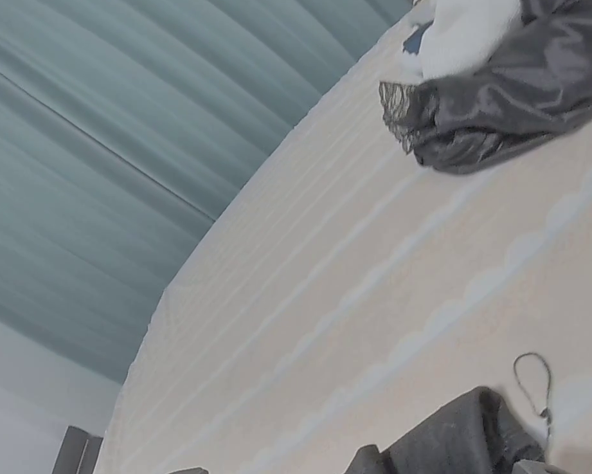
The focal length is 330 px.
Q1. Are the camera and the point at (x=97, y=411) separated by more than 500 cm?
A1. nope

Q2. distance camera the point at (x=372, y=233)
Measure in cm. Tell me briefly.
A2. Close to 28.6 cm.

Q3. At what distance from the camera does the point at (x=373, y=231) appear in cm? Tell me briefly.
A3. Looks like 28.7 cm.

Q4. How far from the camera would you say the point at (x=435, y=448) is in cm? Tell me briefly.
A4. About 10.8 cm.

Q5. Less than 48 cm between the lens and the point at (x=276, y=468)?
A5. yep

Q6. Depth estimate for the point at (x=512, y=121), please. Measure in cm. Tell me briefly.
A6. Roughly 18.8 cm from the viewpoint.

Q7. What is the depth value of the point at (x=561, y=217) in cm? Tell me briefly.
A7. I'd estimate 14.0 cm.

